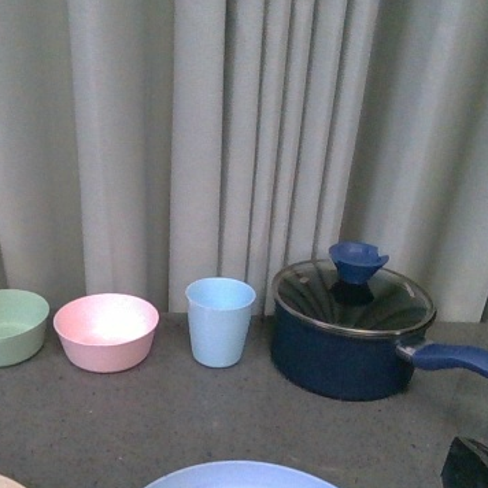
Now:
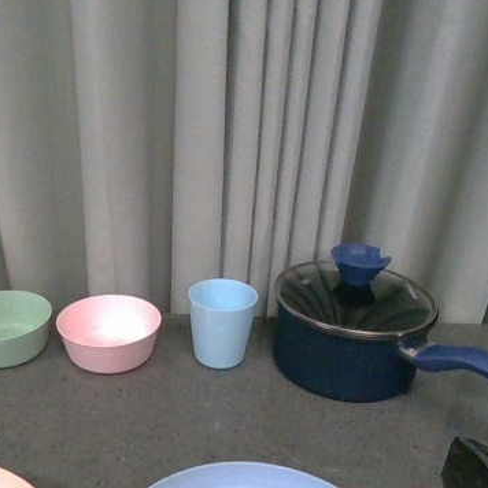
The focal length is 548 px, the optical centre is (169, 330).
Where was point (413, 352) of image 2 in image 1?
[410, 351]
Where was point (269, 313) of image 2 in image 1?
[267, 311]
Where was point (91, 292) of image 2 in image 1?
[88, 291]
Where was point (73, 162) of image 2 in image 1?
[70, 160]
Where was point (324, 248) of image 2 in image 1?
[321, 247]
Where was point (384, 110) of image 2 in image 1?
[382, 108]
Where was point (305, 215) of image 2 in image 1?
[302, 214]
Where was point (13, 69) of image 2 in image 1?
[9, 67]
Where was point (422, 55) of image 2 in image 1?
[420, 53]
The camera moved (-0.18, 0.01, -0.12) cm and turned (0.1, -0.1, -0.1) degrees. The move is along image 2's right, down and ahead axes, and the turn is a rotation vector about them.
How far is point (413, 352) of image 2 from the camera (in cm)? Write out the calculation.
In image 1: (410, 351)
Lens distortion: small
Without the rotation = (410, 351) rotated by (-0.1, 0.1, 0.1) degrees = (411, 352)
Disparity in x = 411 - 413 = -2 px, too small to triangulate
Depth by eye ≈ 52.7 cm
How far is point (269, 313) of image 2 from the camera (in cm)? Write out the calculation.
In image 1: (267, 311)
Lens distortion: small
Without the rotation = (267, 311) rotated by (-0.1, 0.1, 0.1) degrees = (268, 312)
Disparity in x = 268 - 269 = -1 px, too small to triangulate
Depth by eye ≈ 72.6 cm
